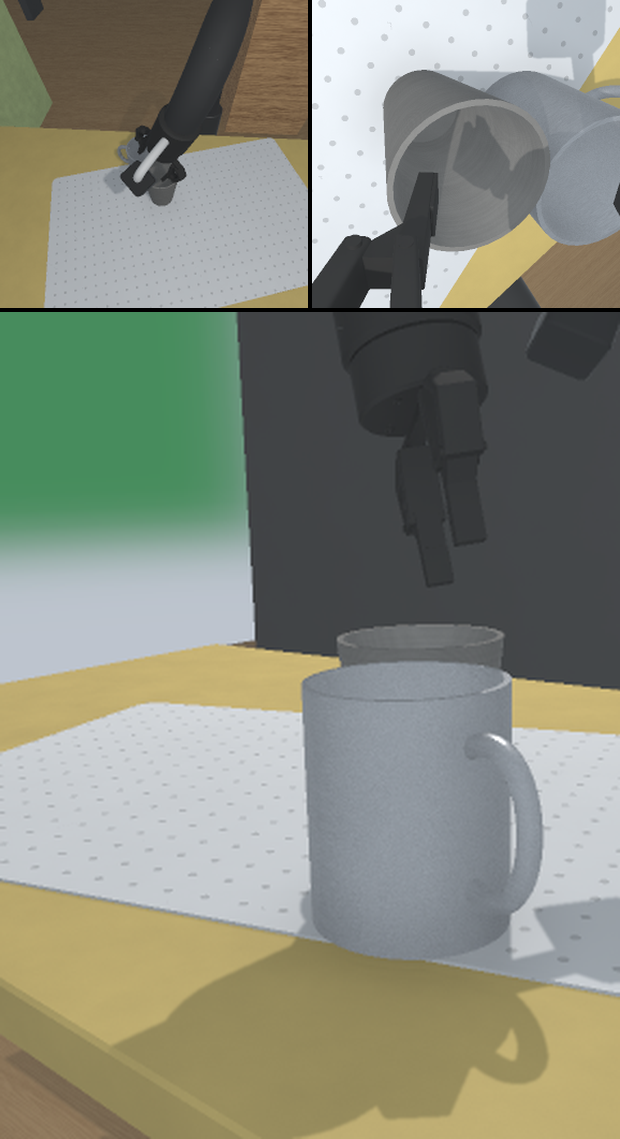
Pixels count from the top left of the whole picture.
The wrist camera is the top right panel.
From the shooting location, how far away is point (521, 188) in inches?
7.99

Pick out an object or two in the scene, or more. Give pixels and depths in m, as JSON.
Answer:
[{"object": "mug", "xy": [589, 157], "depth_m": 0.284}, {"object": "cup", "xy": [466, 156], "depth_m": 0.251}]

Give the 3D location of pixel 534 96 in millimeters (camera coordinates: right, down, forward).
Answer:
(47, -40, 239)

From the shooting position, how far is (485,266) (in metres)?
0.37

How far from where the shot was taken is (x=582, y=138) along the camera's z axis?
293mm

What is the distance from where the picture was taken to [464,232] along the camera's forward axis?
0.20 m

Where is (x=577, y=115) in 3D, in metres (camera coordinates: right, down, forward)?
(0.064, -0.022, 0.202)

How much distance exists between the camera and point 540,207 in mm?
205

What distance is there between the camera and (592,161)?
0.28 metres

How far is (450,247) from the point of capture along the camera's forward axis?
0.616 ft

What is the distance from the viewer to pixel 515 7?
0.26 m
